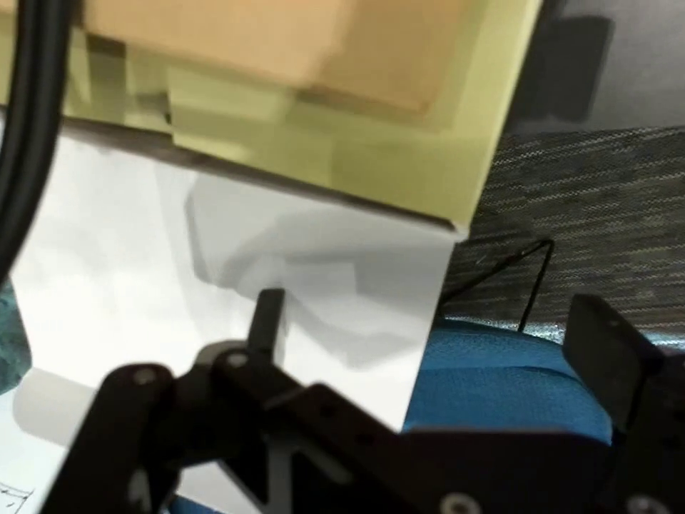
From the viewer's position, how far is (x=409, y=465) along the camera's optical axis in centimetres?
7.6

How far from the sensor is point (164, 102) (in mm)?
139

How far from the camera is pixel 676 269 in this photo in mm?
1253

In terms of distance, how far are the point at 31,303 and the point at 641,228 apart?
1309 mm

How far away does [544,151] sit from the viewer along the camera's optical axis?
1.187m

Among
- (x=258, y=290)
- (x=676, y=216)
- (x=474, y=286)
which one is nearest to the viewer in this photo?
(x=258, y=290)

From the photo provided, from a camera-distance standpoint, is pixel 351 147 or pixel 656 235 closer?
pixel 351 147

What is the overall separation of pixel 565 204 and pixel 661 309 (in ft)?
1.248

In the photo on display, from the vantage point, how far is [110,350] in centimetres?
19.7

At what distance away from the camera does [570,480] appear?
85 mm

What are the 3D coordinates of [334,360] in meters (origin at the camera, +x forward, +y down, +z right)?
(0.169, 0.033, -0.003)

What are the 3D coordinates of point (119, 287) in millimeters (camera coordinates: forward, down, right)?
(177, 10, -76)

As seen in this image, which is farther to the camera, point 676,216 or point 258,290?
point 676,216

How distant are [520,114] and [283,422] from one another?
22.5cm

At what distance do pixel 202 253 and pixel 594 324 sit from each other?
114 mm

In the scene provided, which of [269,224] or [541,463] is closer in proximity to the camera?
[541,463]

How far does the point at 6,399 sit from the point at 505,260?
112.9 centimetres

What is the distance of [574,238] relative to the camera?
4.197 ft

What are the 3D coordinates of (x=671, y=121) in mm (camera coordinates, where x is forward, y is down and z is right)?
(245, -63, 151)

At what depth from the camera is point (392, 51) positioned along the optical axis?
104mm

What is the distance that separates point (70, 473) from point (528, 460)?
0.244ft

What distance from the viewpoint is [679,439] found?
0.283 ft

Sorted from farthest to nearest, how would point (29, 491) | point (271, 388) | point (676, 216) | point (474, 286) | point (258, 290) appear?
point (474, 286), point (676, 216), point (29, 491), point (258, 290), point (271, 388)
